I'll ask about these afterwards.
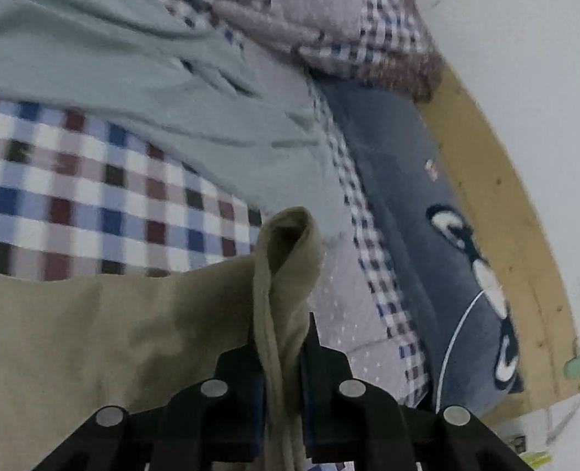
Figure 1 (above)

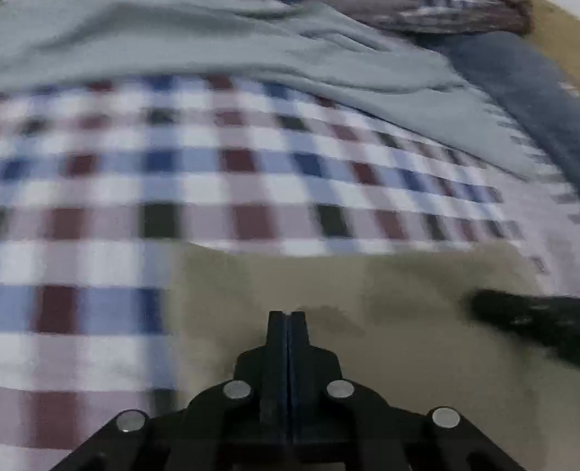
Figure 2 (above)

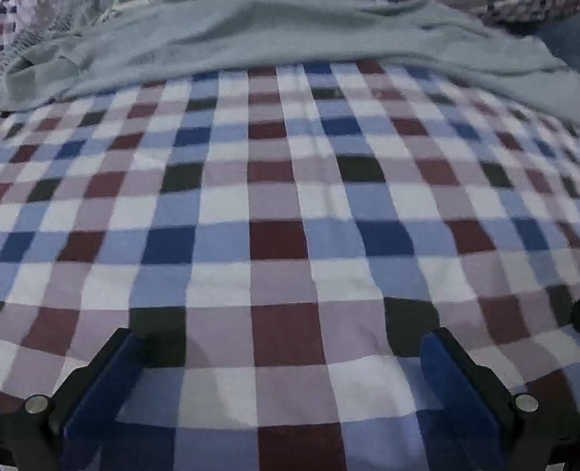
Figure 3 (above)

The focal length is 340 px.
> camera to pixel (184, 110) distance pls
23.6 centimeters.
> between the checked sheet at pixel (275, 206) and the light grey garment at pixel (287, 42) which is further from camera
The light grey garment.
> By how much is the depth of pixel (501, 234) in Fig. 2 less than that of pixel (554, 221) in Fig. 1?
50.4 centimeters.
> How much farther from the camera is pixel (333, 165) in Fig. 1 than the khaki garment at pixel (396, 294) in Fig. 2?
56.5 centimeters.
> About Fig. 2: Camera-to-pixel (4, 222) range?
13.0 centimeters.
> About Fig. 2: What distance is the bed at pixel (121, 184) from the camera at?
16.8 centimeters.
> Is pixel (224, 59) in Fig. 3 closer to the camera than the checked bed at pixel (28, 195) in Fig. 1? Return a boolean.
False
